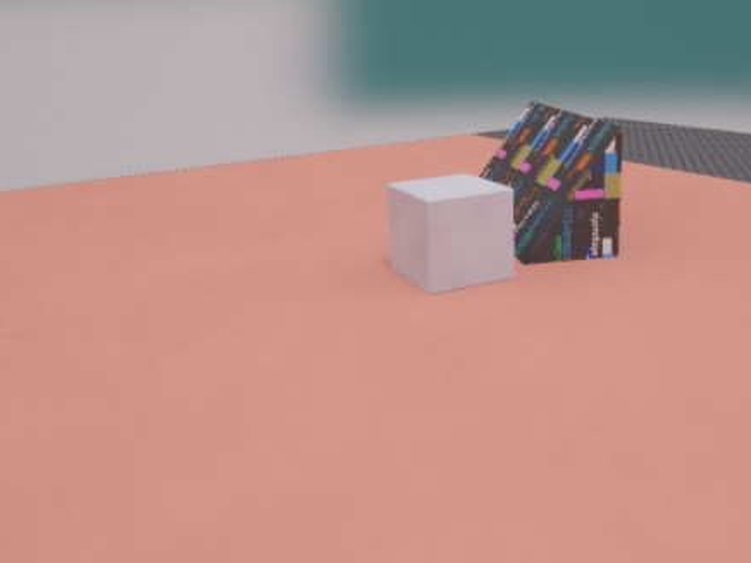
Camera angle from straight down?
71 deg
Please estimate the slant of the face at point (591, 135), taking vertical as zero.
37 deg
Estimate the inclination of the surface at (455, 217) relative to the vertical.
0 deg
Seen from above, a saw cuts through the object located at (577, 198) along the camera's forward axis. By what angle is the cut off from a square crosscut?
84 deg
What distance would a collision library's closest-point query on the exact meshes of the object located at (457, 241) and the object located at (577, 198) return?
1.5 centimetres
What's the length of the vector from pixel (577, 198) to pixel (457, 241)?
7.1 centimetres
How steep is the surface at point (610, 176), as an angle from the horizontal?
90 deg
